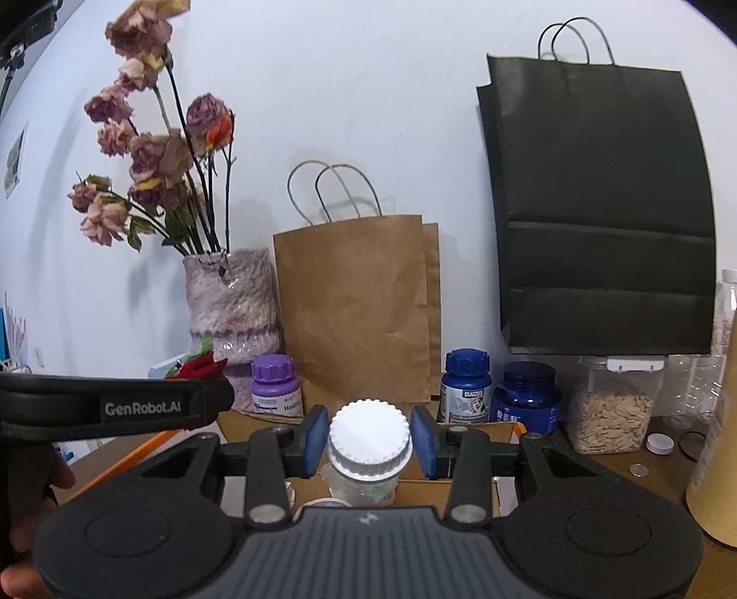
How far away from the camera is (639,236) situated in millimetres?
250

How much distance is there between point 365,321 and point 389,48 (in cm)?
40.0

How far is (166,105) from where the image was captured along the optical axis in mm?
485

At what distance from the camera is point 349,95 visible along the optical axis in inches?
15.94

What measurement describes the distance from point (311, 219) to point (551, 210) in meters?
0.320

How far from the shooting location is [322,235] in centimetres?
39.7

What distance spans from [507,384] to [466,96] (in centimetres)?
37.7

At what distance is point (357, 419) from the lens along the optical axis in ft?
0.446

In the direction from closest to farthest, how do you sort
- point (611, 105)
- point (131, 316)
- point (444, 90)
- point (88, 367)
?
point (611, 105) < point (444, 90) < point (131, 316) < point (88, 367)

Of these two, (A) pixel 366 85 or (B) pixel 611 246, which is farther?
(A) pixel 366 85

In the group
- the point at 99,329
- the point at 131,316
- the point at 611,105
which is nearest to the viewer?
the point at 611,105

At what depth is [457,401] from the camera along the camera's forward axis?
39.1 cm

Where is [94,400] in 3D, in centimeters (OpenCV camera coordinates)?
(-10.0, 2.5, 9.2)

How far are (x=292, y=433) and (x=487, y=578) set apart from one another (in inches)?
2.92

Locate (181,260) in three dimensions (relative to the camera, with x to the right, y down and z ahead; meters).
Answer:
(-0.349, -0.134, 0.557)

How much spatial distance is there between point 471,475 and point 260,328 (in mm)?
396

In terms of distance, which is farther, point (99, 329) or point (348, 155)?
point (99, 329)

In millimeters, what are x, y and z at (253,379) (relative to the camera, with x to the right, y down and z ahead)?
(-143, 58, 402)

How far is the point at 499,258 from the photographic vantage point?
1.233ft

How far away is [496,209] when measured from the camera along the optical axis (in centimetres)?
36.0

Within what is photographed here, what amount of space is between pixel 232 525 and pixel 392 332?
1.112ft

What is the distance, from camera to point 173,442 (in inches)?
11.03

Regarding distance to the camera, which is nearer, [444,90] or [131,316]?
[444,90]
